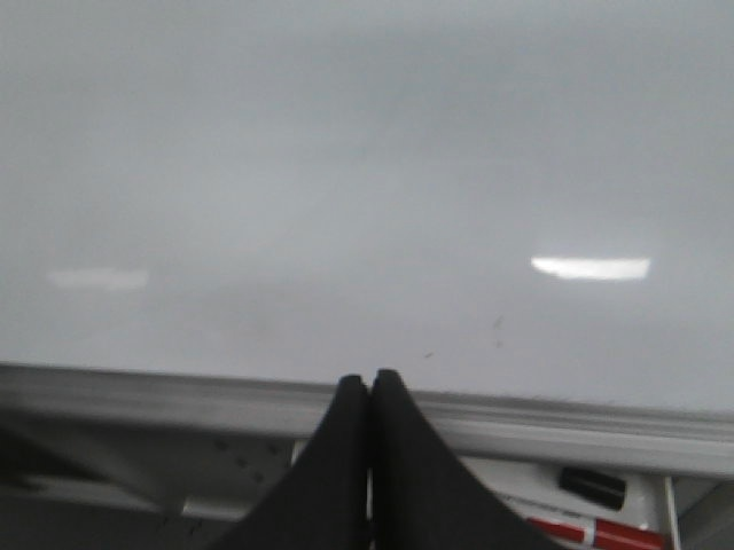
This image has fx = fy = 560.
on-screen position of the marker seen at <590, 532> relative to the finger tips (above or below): Below.
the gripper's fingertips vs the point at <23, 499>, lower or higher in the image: Higher.
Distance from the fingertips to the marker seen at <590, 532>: 9.3 inches.
